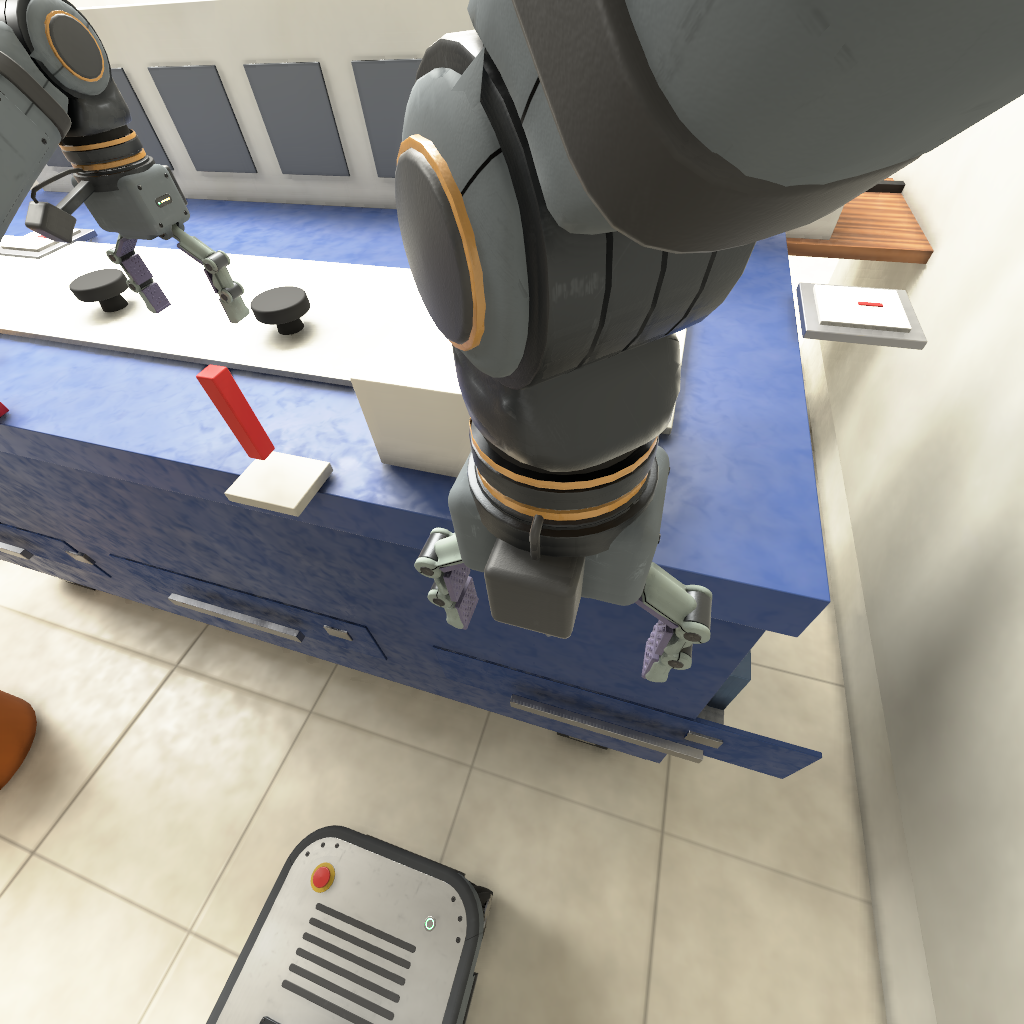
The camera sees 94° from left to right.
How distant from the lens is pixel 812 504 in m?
0.53

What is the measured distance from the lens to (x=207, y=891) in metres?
1.13

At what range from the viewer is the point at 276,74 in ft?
3.49

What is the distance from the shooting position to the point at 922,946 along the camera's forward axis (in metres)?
0.88

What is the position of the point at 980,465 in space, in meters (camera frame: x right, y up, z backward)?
(0.949, 0.094, -0.957)

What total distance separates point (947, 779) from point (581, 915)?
0.79 m

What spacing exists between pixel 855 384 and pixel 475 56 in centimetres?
198.6

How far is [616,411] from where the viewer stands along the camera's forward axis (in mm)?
129

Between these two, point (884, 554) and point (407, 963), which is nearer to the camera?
point (407, 963)

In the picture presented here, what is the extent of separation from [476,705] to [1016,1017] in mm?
978

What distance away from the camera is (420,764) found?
4.188 ft

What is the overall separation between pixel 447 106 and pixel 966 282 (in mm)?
1585

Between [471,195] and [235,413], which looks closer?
[471,195]

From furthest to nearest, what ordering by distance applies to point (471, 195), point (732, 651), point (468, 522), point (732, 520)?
1. point (732, 651)
2. point (732, 520)
3. point (468, 522)
4. point (471, 195)

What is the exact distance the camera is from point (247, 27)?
1019mm

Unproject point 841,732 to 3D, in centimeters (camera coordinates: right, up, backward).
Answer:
(88.4, -59.1, -126.8)

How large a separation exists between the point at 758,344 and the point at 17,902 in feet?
6.61

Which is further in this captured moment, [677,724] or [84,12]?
[84,12]

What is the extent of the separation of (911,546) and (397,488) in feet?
4.03

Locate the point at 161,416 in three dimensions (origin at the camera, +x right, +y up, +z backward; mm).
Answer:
(-523, 142, -705)

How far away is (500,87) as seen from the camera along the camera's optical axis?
0.07 m

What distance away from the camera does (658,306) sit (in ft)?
0.33

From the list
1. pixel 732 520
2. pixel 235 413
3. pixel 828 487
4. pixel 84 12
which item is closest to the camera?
pixel 235 413
